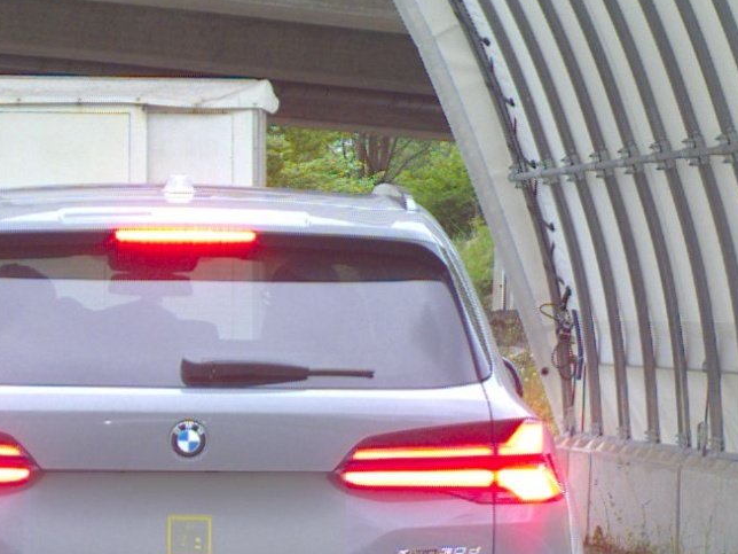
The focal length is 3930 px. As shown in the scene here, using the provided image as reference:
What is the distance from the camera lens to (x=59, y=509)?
8.58 metres

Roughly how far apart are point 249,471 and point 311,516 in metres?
0.17

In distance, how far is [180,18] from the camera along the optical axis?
4741 cm

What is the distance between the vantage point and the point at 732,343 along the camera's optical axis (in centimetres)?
2381

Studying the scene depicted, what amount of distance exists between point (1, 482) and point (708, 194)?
15.0 m

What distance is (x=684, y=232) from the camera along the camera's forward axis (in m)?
24.1

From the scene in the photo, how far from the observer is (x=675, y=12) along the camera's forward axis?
22.6 metres

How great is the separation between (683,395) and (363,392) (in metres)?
16.0

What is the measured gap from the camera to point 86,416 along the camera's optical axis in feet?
28.1

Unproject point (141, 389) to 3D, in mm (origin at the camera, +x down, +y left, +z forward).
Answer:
(245, 501, 8651)

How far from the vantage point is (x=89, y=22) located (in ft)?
153

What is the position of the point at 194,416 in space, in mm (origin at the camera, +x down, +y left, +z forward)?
(302, 380, 8527)

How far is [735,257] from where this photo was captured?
23.3 m

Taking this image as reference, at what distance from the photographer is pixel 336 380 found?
899cm

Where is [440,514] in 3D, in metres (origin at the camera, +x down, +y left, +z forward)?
(0.52, -0.16, 8.67)

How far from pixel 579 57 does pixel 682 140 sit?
183 cm
